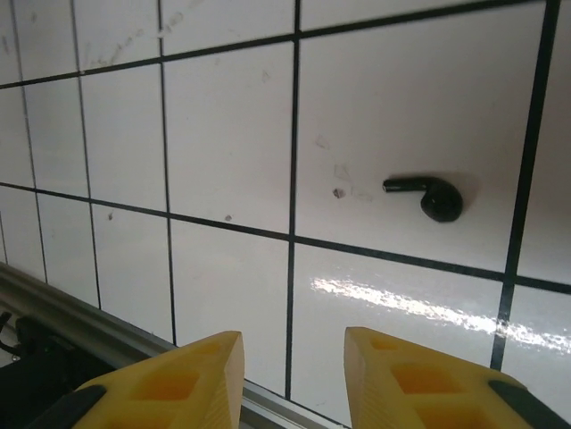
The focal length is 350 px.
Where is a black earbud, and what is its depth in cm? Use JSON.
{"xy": [427, 195], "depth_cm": 14.4}
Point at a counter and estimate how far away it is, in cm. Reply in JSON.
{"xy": [223, 134], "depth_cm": 20.3}
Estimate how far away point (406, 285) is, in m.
0.159
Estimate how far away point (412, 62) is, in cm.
14.2
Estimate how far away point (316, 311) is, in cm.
18.7
